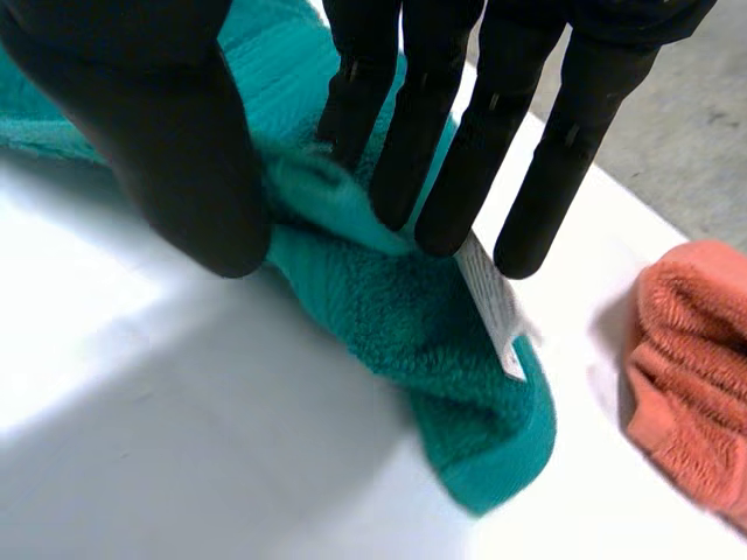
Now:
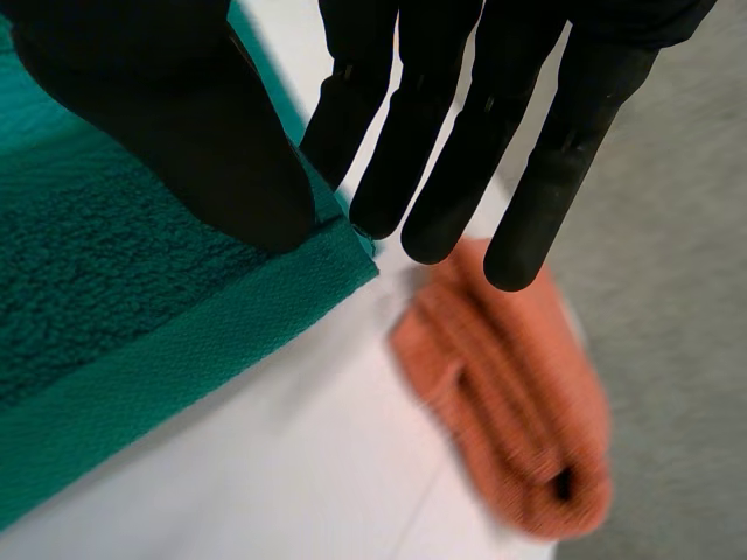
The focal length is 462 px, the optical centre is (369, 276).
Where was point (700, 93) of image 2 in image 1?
out of view
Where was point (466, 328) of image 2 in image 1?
[736, 390]
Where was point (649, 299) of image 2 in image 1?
out of view
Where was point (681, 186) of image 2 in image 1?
out of view
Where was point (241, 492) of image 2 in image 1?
out of view
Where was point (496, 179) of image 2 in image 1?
[617, 181]
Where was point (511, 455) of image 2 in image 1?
out of view
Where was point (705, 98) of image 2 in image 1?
out of view
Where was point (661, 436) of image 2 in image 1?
out of view
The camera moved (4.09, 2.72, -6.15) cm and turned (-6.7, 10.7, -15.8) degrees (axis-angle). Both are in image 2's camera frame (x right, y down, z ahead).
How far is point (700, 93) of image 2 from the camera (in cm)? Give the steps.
Same point in image 1: out of view, so can't triangulate
Estimated depth ≈ 49.5 cm
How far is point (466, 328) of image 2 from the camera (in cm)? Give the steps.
Same point in image 1: (736, 390)
Lens distortion: small
Corrected for the turn = (736, 390) rotated by (6.7, -10.7, 15.8) degrees = (575, 397)
Parallax in x = 575 - 466 = 109 px
Pixels from centre = 575 - 369 = 206 px
Depth = (focal length · move right - pixels from centre · move ahead) / parallax = (462 · 4.09 - 206 · (-6.15)) / 109 = (1889.58 - (-1266.9)) / 109 = 3156.48 / 109 = 29.0 cm
